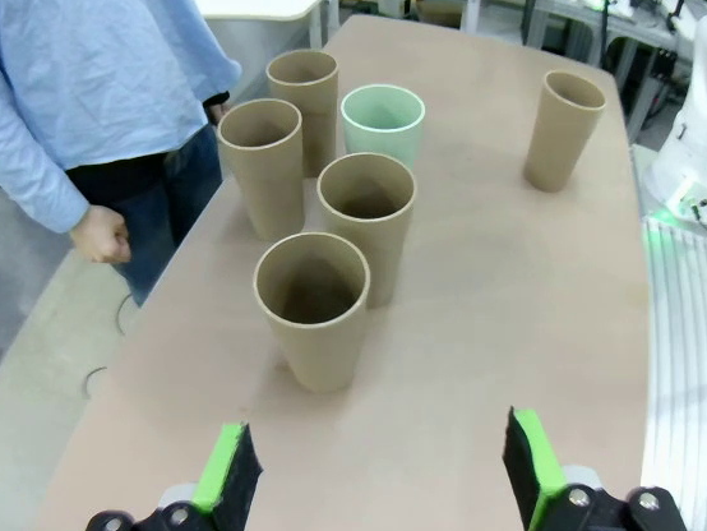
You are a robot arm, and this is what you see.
The depth of the point at [645, 128] is 83 inches.
Of the point at [41, 64] and the point at [63, 229], the one farther from the camera is the point at [63, 229].
From the viewpoint of this photo, the point at [84, 285] is 66 inches away.
Between the point at [225, 202] and the point at [207, 386], the one closer to the camera is the point at [207, 386].
Seen from the camera, the point at [699, 387] lies at a depth of 23 inches.
The 3D distance between the point at [63, 229] and the point at [41, 64] comes to 9 inches.
